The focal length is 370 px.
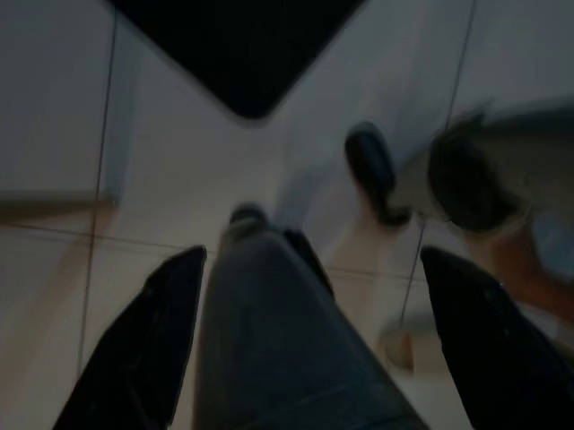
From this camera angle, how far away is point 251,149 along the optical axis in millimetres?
615

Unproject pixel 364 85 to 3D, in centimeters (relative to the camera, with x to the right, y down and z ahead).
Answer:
(12.5, -21.9, 62.7)

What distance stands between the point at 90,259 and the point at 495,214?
602 mm

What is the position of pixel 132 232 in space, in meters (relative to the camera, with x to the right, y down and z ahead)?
(-0.269, 0.033, 0.611)

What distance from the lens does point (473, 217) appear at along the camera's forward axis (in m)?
0.334

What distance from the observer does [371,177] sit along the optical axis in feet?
2.098

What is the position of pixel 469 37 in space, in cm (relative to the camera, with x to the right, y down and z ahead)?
(30.9, -30.6, 63.2)

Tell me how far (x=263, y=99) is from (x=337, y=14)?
7.20 inches

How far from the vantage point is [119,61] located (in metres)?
0.560

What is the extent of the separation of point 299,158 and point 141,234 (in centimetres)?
29.8

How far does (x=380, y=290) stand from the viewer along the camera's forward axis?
708 millimetres

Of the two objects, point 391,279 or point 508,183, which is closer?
point 508,183

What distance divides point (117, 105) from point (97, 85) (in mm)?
39

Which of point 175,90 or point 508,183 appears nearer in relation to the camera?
point 508,183

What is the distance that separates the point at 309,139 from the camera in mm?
629

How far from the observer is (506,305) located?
7.9 centimetres

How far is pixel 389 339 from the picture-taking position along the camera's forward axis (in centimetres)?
71.9

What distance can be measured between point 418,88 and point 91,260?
639mm

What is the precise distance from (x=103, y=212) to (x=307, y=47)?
43.0 cm

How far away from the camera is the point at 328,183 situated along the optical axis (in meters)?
0.651

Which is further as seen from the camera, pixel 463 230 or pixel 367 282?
pixel 367 282
